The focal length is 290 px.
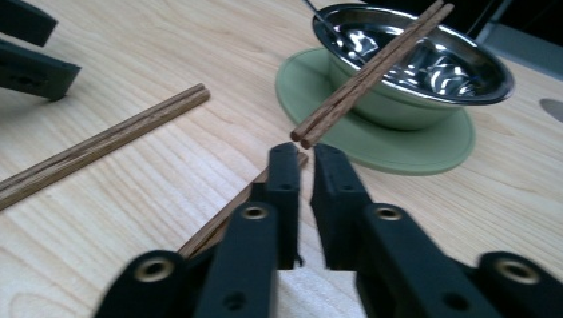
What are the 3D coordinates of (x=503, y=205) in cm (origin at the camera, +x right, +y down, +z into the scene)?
(13.8, 2.9, 18.0)

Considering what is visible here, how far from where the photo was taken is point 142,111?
0.176 metres

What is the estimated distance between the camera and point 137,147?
16.3cm

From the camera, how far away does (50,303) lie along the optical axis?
10.6 cm

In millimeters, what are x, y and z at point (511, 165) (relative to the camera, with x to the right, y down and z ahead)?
(166, 4, 209)

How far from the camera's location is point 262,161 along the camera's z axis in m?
0.172

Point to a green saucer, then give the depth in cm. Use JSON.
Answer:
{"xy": [399, 142], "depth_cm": 19.8}

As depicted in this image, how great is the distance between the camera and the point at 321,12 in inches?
8.34

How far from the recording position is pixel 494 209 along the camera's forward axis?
6.93 inches

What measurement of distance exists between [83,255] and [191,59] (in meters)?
0.168

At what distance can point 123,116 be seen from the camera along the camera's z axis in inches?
7.03

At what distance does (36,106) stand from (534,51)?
6.178 feet

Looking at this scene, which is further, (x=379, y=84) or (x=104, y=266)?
(x=379, y=84)

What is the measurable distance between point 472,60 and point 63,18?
33.6 cm

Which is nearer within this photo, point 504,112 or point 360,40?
point 360,40

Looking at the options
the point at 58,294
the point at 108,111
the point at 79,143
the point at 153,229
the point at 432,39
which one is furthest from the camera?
the point at 432,39

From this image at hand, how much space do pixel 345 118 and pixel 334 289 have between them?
118mm

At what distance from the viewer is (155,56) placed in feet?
0.754
